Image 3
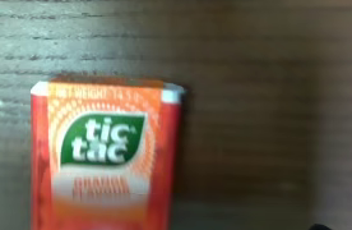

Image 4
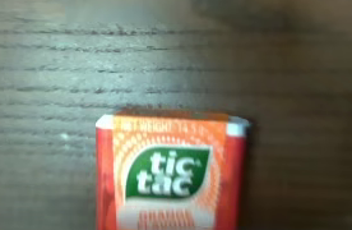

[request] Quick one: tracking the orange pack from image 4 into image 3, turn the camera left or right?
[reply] Left
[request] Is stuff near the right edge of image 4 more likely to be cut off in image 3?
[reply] No
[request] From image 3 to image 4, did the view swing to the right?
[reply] No
